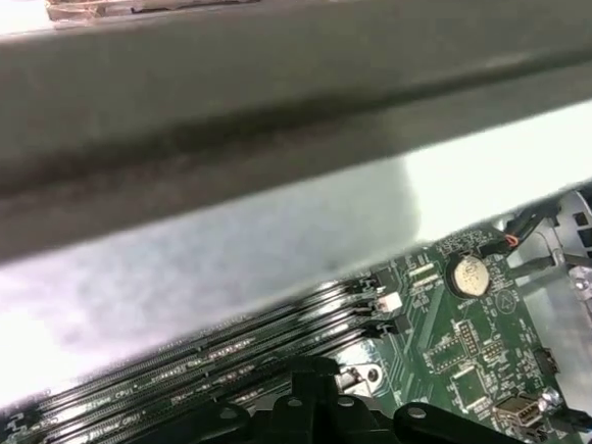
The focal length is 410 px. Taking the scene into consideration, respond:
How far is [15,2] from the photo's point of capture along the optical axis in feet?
0.641

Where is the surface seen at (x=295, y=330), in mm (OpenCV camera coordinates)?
(0, 47, 175)

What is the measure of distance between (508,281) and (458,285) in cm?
3.8

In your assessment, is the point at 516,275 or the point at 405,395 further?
the point at 516,275

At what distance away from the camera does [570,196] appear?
0.242 metres

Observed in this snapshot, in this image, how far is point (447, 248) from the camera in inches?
8.22

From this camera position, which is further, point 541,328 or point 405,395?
point 541,328

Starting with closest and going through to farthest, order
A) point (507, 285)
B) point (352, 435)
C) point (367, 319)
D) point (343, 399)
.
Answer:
point (352, 435)
point (343, 399)
point (367, 319)
point (507, 285)

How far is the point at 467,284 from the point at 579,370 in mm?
101

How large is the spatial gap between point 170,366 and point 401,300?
0.108 m

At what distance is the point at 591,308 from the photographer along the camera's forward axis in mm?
245

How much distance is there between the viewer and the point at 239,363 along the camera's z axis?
165 millimetres

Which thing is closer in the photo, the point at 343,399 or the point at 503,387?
the point at 343,399

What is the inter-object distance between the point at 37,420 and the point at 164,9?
0.657 feet

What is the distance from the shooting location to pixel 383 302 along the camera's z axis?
174 millimetres

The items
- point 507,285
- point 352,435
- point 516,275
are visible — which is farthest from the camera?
point 516,275

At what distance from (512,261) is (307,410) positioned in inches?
7.35

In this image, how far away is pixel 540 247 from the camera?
0.249 metres

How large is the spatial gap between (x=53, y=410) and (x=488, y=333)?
19.5 cm

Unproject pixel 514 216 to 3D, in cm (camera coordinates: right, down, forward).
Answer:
(13.0, -0.3, 24.1)

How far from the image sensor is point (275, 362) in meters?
0.170

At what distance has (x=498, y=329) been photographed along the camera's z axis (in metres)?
0.208

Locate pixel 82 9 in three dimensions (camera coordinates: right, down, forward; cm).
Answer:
(-10.7, -10.7, 19.8)
